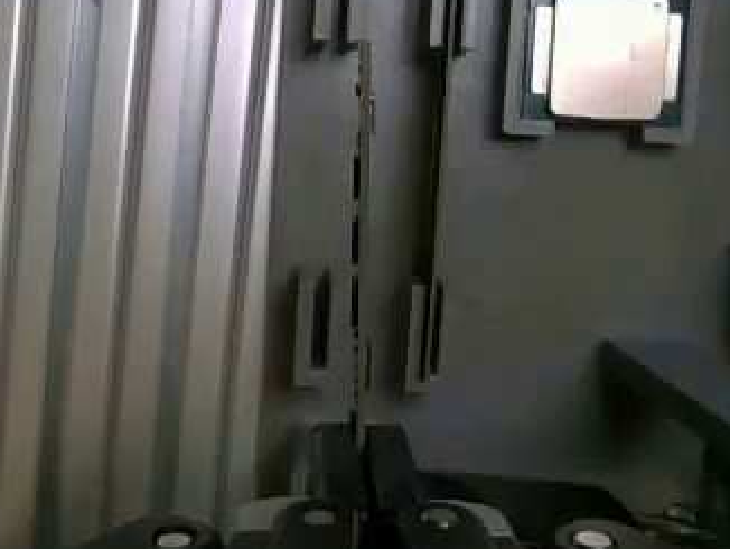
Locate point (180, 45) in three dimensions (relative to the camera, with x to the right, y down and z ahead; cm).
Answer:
(-6.3, -7.8, 29.1)

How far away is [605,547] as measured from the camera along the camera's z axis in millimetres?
107

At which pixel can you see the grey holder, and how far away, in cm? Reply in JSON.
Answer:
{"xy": [511, 276], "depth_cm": 30.8}

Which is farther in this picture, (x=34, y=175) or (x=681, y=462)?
(x=681, y=462)

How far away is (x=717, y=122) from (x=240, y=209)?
0.545ft

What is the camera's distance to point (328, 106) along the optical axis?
292 mm

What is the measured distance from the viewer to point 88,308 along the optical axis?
30.0cm

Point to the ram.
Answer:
(359, 209)

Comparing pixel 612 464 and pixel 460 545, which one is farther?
pixel 612 464

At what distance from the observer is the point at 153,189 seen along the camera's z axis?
0.975 ft

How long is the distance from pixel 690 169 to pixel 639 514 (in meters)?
0.120

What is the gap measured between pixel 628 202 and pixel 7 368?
0.726 feet

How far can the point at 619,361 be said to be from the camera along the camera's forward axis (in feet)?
1.005

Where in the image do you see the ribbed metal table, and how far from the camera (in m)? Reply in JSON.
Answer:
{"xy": [19, 209], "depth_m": 0.292}

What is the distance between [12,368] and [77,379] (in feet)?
0.075

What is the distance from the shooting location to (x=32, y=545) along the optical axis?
31.0 centimetres

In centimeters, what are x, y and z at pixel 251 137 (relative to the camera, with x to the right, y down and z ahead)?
(-3.9, -4.7, 29.9)

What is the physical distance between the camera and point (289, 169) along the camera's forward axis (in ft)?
0.969

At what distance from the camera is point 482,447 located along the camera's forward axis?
316mm

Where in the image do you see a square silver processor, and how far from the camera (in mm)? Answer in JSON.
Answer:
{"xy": [612, 52], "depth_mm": 286}

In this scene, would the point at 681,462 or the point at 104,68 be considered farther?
the point at 681,462
